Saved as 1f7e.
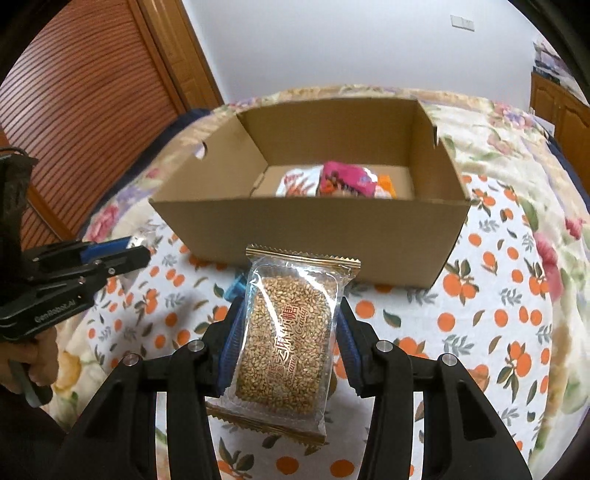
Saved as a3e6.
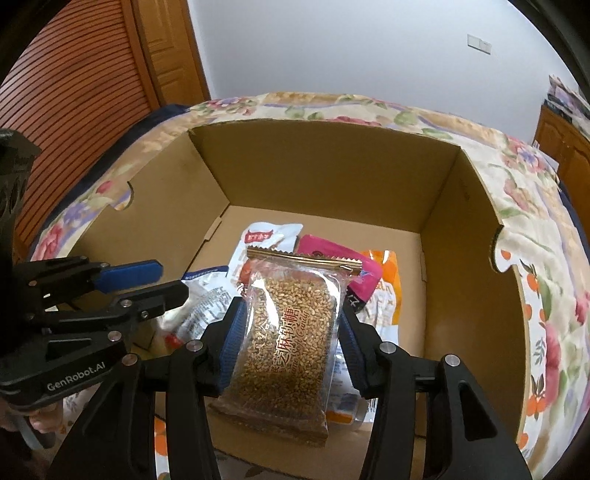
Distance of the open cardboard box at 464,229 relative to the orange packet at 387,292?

3.6 inches

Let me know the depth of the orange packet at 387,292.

7.6 inches

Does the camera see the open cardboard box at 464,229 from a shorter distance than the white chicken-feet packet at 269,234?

Yes

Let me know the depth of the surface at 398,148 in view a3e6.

7.3 inches

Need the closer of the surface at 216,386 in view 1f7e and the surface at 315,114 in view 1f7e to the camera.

The surface at 216,386 in view 1f7e

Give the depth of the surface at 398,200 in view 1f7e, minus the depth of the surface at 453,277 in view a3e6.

-0.8 inches

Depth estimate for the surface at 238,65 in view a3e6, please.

50.6 inches

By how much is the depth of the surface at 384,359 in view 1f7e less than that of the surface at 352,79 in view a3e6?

43.1 inches

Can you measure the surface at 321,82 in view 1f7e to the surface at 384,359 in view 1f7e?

71.4 inches

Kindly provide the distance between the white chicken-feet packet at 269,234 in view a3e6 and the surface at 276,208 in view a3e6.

2.3 inches

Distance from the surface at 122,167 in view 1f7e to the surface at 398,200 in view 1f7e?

33.9 inches

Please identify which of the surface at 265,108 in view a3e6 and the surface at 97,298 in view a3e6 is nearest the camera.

The surface at 97,298 in view a3e6

